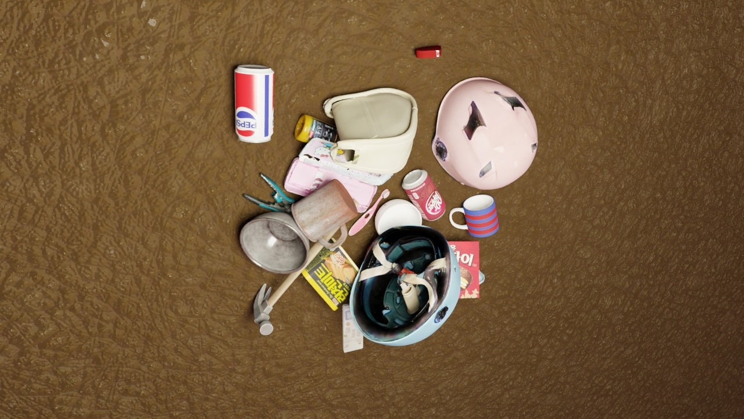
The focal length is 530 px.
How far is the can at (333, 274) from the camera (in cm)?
119.1
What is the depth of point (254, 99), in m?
0.95
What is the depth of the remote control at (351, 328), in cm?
130.6
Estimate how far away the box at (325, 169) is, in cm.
110.9
